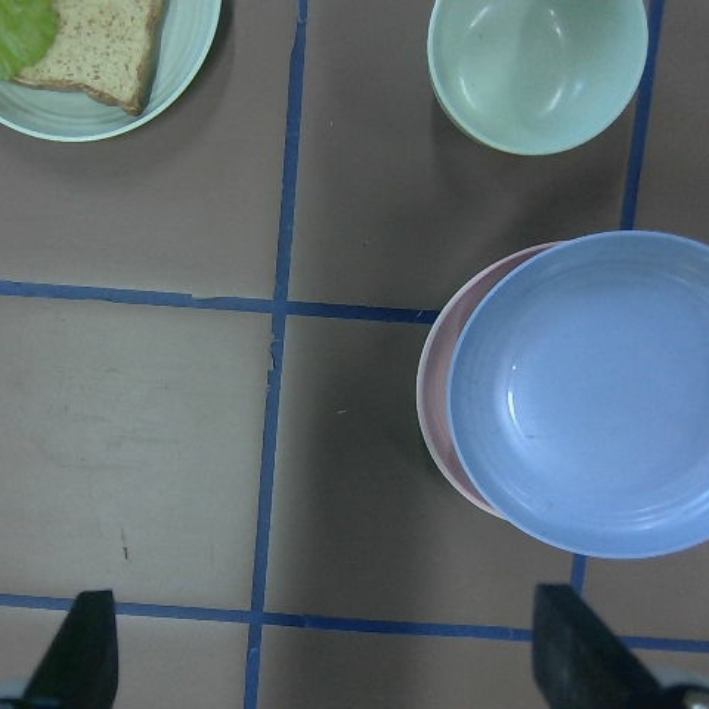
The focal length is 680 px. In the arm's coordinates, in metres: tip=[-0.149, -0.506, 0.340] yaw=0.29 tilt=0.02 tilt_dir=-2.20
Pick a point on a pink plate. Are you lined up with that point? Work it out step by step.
Pink plate: pixel (445, 333)
Going straight down, the gripper lands at: (291, 380)
Offset right in the image ≈ 0.105 m
Offset up in the image ≈ 0.038 m
Image right, in the arm's axes = (cos(yaw), sin(yaw)) = (cos(0.29), sin(0.29)) = (0.958, 0.286)
Image up, in the arm's axes = (-sin(yaw), cos(yaw)) = (-0.286, 0.958)
Move = offset right * image right + offset up * image up = 0.105 * (0.958, 0.286) + 0.038 * (-0.286, 0.958) = (0.090, 0.066) m
New position = tip + move = (-0.149, -0.506) + (0.090, 0.066) = (-0.059, -0.440) m
Length of the move = sqrt(0.090^2 + 0.066^2) = 0.112 m
Lined up (within 0.02 m)? 0.112 >= 0.02, so no
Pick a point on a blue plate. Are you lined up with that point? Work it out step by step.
Blue plate: pixel (593, 380)
Going straight down, the gripper lands at: (291, 380)
Offset right in the image ≈ 0.185 m
Offset up in the image ≈ 0.012 m
Image right, in the arm's axes = (cos(yaw), sin(yaw)) = (cos(0.29), sin(0.29)) = (0.958, 0.286)
Image up, in the arm's axes = (-sin(yaw), cos(yaw)) = (-0.286, 0.958)
Move = offset right * image right + offset up * image up = 0.185 * (0.958, 0.286) + 0.012 * (-0.286, 0.958) = (0.174, 0.064) m
New position = tip + move = (-0.149, -0.506) + (0.174, 0.064) = (0.025, -0.442) m
Length of the move = sqrt(0.174^2 + 0.064^2) = 0.185 m
Lined up (within 0.02 m)? 0.185 >= 0.02, so no
